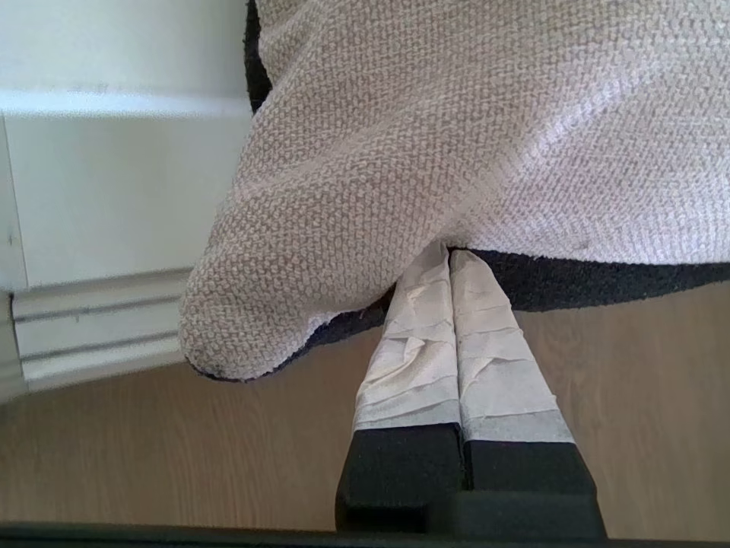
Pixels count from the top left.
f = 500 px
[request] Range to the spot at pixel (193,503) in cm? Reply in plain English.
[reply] Maybe 64.8 cm.
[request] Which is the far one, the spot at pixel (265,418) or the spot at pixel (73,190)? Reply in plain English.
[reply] The spot at pixel (265,418) is the more distant one.
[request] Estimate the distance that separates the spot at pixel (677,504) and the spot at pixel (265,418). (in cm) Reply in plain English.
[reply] It comes to 95.2 cm.
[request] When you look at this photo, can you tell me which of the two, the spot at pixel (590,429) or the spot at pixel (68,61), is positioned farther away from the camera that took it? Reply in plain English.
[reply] The spot at pixel (590,429) lies farther out.
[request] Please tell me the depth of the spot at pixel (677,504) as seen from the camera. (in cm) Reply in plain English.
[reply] Around 104.0 cm.
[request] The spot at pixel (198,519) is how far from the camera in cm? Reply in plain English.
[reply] Looks like 64.1 cm.
